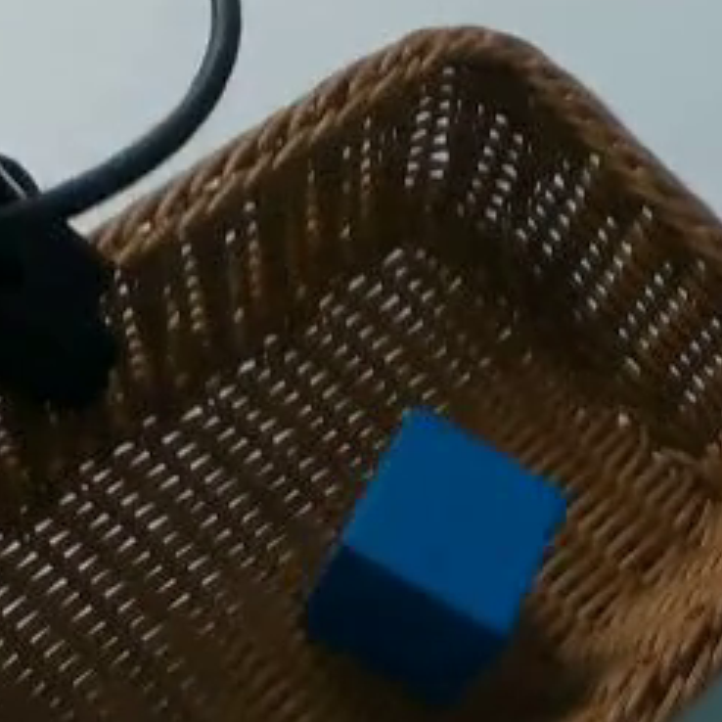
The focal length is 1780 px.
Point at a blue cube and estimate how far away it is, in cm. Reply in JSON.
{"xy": [435, 562], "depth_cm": 47.3}
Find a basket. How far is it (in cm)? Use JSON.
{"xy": [36, 606], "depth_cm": 53.6}
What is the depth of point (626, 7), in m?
0.739
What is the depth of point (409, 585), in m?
0.471
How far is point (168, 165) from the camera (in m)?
0.676
